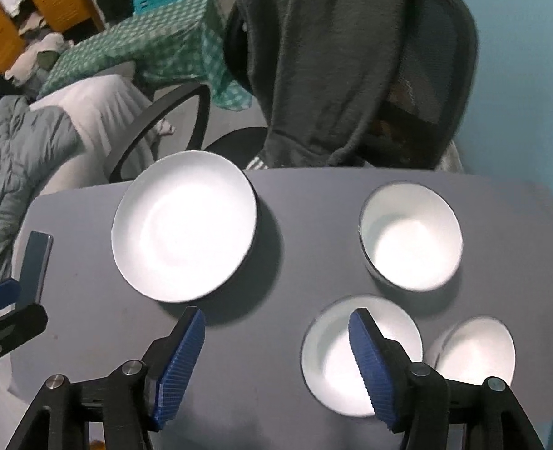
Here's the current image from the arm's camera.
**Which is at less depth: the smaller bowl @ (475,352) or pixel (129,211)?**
smaller bowl @ (475,352)

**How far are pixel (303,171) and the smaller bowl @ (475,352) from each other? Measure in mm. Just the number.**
290

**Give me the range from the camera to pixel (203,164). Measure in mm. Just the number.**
312

